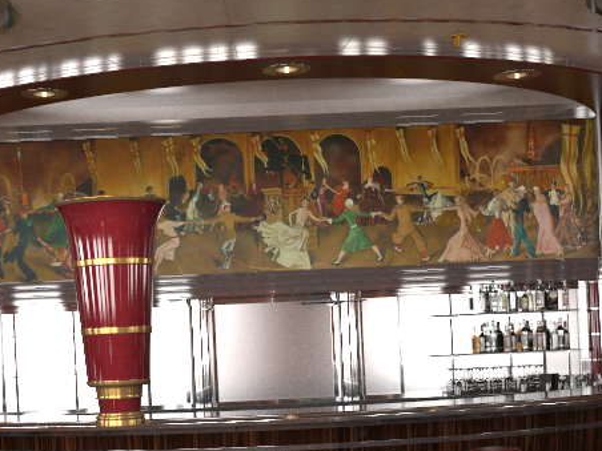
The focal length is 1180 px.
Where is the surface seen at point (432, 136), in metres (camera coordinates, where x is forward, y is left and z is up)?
(11.47, -1.24, 0.83)

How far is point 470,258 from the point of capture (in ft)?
37.3

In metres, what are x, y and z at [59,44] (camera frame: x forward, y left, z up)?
(8.01, 1.62, 1.21)

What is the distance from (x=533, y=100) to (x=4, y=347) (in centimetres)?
555

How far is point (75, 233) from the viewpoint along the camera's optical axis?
3.88 m

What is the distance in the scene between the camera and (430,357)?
37.6 feet

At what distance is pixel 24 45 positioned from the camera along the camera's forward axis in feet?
26.2

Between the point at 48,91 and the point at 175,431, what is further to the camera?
the point at 48,91

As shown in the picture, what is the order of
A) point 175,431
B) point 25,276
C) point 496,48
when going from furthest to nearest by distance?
point 25,276
point 496,48
point 175,431

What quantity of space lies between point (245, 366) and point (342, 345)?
956mm

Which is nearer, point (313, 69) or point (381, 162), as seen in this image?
point (313, 69)

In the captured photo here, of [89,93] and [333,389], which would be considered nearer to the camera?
[89,93]

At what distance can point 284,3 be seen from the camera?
291 inches

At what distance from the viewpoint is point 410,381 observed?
37.4 feet

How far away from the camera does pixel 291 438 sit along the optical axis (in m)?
8.12

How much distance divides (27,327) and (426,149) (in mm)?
4171

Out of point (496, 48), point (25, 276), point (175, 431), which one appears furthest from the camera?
point (25, 276)

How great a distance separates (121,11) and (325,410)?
3.03m

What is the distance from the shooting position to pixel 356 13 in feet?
25.4

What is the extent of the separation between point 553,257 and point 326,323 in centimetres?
224

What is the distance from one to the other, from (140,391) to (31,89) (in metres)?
5.53

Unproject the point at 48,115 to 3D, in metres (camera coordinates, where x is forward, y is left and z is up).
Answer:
(11.09, 2.36, 1.03)

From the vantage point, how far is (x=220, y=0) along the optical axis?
7259mm
